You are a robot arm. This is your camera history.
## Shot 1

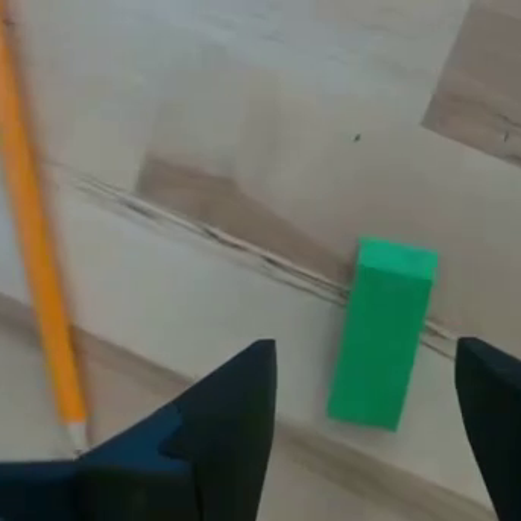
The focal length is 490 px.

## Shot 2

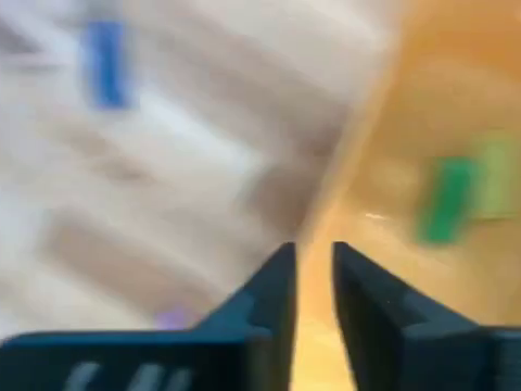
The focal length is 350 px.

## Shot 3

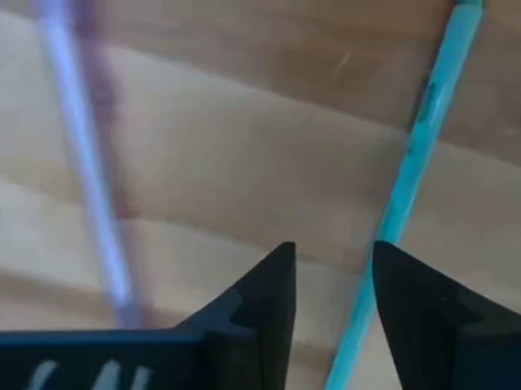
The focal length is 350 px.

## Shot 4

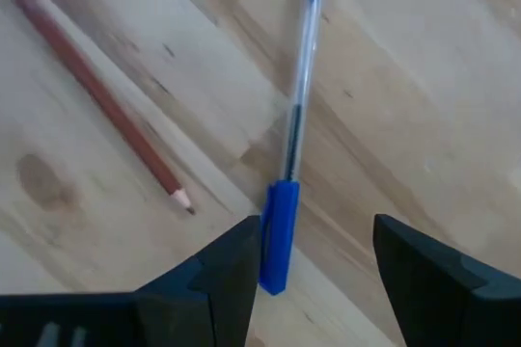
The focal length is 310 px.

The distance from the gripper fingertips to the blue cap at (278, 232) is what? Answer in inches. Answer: 1.2in.
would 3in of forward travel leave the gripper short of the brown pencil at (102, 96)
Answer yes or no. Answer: No.
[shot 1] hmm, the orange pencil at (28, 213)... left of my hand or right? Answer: Left.
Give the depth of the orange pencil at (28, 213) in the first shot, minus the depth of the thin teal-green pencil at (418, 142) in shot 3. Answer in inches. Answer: 0.9in.
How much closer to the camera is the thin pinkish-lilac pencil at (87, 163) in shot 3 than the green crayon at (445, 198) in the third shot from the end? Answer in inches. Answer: 3.5in.
